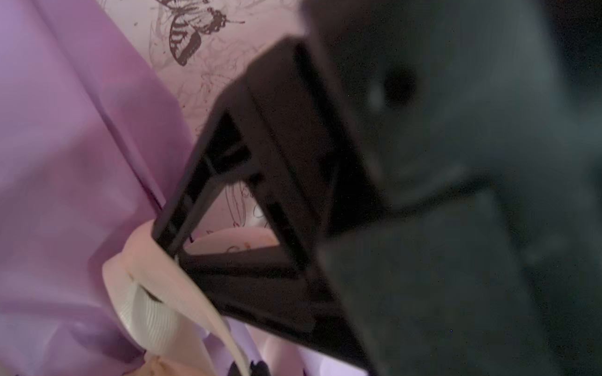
[INFO] the cream ribbon at pixel 152,315–the spot at pixel 176,91 distance: 14.6 cm
[INFO] distance camera to the cream ribbon at pixel 152,315: 10.3 cm
[INFO] the spot at pixel 120,5 range from camera: 21.5 cm
[INFO] distance between the spot at pixel 202,103 and the spot at pixel 113,9: 9.6 cm
[INFO] viewer distance to the spot at pixel 176,91: 20.2 cm
[INFO] depth to the spot at pixel 172,90: 20.1 cm
